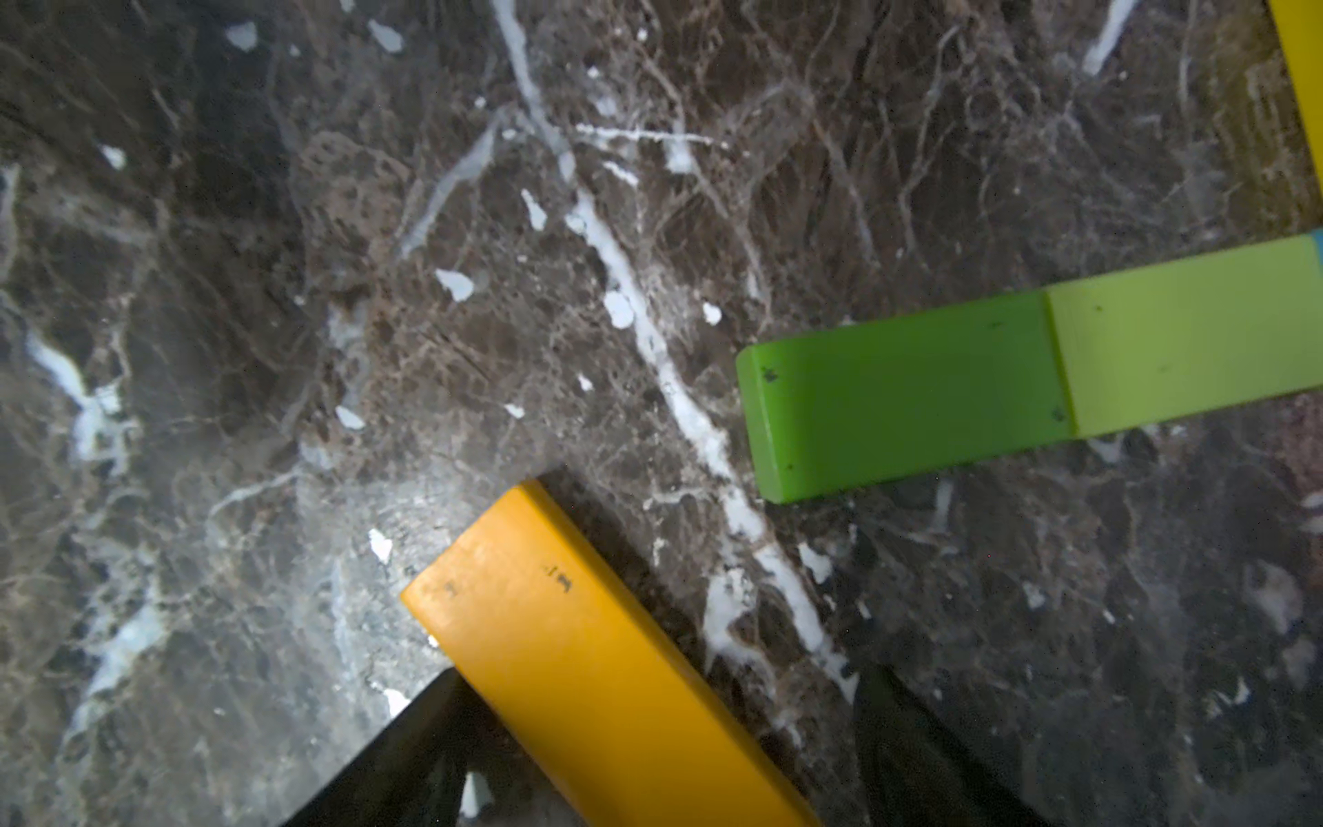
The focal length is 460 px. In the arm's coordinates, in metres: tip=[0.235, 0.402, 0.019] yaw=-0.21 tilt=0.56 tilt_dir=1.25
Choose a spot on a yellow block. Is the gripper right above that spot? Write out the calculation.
Yellow block: pixel (539, 624)
Where the gripper would land: (657, 689)
Gap right in the picture ≈ -0.023 m
Gap up in the picture ≈ 0.016 m
Picture right, in the arm's axes = (cos(yaw), sin(yaw)) = (cos(-0.21), sin(-0.21)) = (0.978, -0.208)
Picture up, in the arm's axes = (-sin(yaw), cos(yaw)) = (0.208, 0.978)
Move = gap right * picture right + gap up * picture up = -0.023 * (0.978, -0.208) + 0.016 * (0.208, 0.978) = (-0.019, 0.020) m
Target = tip + move = (0.235, 0.402) + (-0.019, 0.020) = (0.216, 0.422) m
Distance to move = sqrt((-0.019)^2 + 0.020^2) = 0.028 m
Lined up (within 0.02 m)? 0.028 >= 0.02, so no
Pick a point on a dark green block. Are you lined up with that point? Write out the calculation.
Dark green block: pixel (898, 397)
Where the gripper would land: (657, 689)
Gap right in the picture ≈ 0.047 m
Gap up in the picture ≈ 0.055 m
Picture right, in the arm's axes = (cos(yaw), sin(yaw)) = (cos(-0.21), sin(-0.21)) = (0.978, -0.208)
Picture up, in the arm's axes = (-sin(yaw), cos(yaw)) = (0.208, 0.978)
Move = gap right * picture right + gap up * picture up = 0.047 * (0.978, -0.208) + 0.055 * (0.208, 0.978) = (0.057, 0.044) m
Target = tip + move = (0.235, 0.402) + (0.057, 0.044) = (0.292, 0.446) m
Distance to move = sqrt(0.057^2 + 0.044^2) = 0.072 m
Lined up (within 0.02 m)? 0.072 >= 0.02, so no
